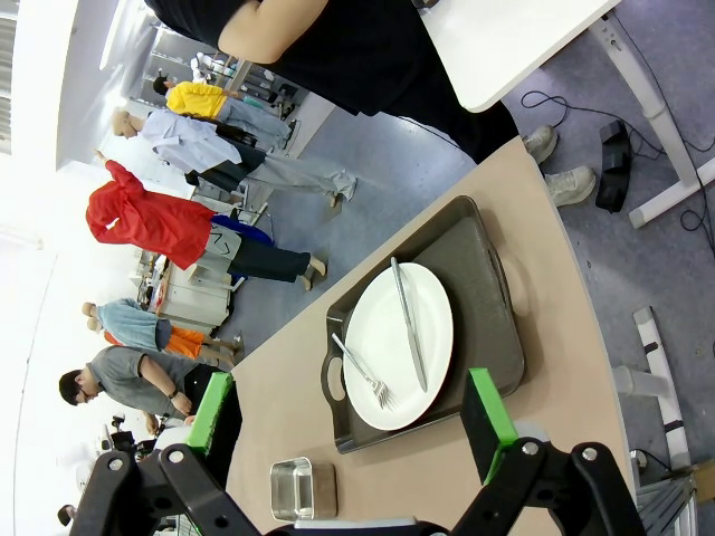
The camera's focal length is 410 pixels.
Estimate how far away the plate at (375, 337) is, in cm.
62.1
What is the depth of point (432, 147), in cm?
203.4
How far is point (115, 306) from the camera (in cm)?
332.4
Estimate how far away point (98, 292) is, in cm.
462.6
